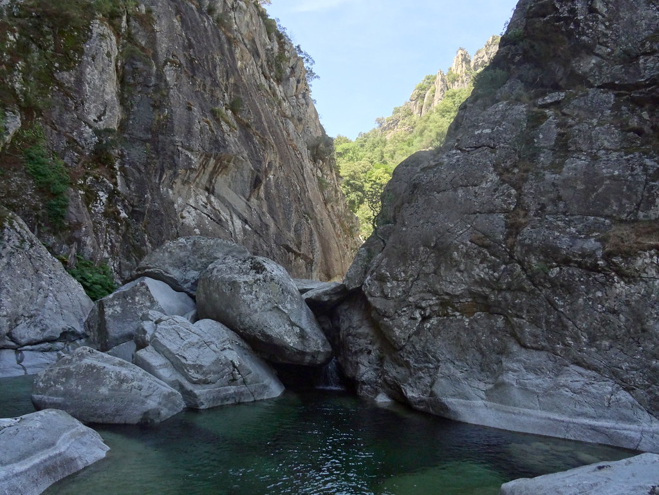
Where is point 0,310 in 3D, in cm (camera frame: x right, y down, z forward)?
(-801, 153, 1251)

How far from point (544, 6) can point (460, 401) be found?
1066cm

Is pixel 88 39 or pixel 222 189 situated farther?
pixel 222 189

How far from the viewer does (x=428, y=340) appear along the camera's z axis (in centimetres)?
1169

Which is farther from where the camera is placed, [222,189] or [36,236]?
[222,189]

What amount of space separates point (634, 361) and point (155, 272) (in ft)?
38.6

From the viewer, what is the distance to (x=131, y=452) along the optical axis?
7.60 meters

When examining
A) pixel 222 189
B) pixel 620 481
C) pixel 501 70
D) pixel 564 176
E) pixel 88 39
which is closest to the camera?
pixel 620 481

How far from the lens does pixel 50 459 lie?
20.9 ft

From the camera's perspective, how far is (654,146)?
10.9m

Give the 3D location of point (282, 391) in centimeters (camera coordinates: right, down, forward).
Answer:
(-118, 359, 1284)

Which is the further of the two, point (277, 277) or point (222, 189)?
point (222, 189)

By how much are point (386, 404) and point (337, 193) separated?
3200 centimetres

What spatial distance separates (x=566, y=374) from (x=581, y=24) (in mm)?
8763

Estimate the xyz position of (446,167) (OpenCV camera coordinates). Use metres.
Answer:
(2.93, -2.01, 12.90)

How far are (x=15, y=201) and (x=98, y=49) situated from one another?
7.49 meters

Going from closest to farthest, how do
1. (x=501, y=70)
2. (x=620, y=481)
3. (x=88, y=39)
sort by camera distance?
(x=620, y=481), (x=501, y=70), (x=88, y=39)

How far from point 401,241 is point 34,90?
14.1 m

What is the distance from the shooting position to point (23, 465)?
19.7 ft

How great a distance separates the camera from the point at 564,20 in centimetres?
1328

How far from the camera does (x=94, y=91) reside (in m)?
19.6

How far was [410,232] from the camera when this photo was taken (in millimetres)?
12797

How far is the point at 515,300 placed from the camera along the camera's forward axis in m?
10.9
